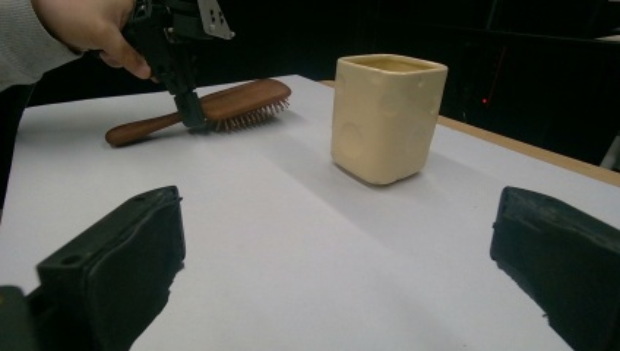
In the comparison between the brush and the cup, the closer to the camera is the cup.
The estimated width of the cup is 10 centimetres.
